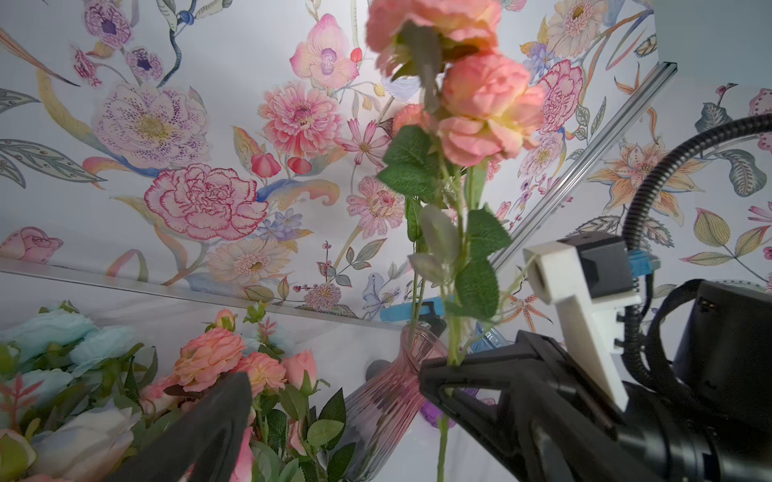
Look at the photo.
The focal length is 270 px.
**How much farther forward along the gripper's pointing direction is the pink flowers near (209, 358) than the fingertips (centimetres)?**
13.4 cm

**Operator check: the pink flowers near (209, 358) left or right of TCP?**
left

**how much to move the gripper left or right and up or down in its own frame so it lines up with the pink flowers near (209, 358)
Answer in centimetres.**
left 17.9 cm / down 14.5 cm

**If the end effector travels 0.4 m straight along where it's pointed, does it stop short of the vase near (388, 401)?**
no

